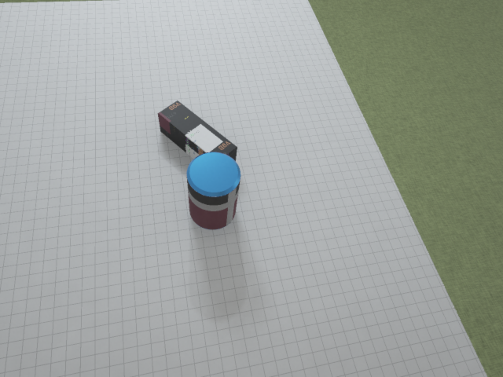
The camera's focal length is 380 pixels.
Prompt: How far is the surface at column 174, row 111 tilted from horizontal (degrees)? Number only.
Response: 0

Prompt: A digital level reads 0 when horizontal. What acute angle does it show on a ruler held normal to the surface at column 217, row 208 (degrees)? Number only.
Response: 0

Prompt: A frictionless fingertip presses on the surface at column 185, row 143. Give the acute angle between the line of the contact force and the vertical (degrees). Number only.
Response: 90

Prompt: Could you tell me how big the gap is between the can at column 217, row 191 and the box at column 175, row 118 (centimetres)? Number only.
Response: 2

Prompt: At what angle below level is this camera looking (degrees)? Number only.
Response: 58

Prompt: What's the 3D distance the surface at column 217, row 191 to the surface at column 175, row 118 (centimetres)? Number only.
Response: 20

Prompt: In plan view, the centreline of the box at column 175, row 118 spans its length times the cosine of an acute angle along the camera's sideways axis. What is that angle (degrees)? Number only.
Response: 42

